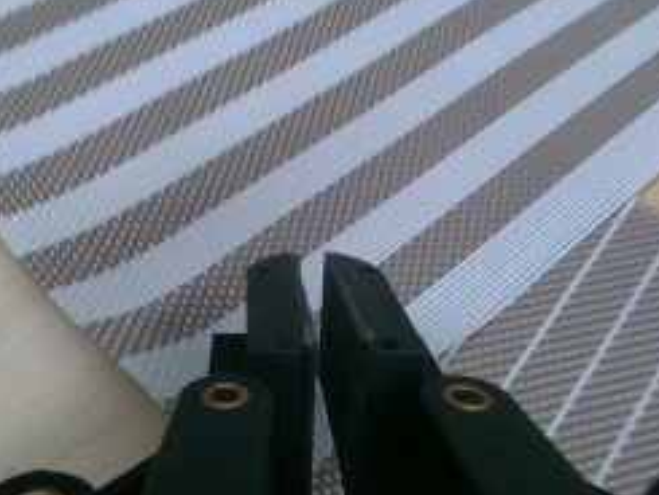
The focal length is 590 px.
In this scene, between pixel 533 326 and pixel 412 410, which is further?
pixel 533 326

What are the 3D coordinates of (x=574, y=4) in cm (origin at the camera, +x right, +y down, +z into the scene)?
(7.6, -7.7, 19.7)

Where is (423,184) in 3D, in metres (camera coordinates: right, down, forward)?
(0.024, -0.016, 0.155)

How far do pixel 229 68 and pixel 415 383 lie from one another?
11.2 cm

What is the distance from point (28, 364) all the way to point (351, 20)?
0.129 metres

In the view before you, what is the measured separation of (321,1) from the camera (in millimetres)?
176

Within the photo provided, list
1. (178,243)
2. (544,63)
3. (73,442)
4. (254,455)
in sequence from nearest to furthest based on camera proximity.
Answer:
(254,455)
(73,442)
(178,243)
(544,63)

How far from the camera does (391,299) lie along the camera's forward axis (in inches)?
3.50

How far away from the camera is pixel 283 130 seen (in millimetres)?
153

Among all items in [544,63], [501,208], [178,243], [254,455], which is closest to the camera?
[254,455]

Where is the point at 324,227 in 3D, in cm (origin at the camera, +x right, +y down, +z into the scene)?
(-0.2, -0.5, 14.3)

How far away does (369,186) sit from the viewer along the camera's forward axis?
151 mm

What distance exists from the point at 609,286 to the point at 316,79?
0.092m

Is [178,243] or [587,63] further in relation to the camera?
[587,63]

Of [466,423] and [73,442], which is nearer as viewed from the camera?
[466,423]

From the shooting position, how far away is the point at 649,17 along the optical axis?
0.200 metres

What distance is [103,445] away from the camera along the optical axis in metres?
0.112

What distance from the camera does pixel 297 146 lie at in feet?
0.498

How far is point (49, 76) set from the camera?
146 millimetres

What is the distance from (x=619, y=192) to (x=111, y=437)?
14.2cm

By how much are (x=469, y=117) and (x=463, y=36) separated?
30mm

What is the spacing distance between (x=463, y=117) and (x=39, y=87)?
0.114m

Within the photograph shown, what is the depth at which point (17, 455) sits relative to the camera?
0.352 feet
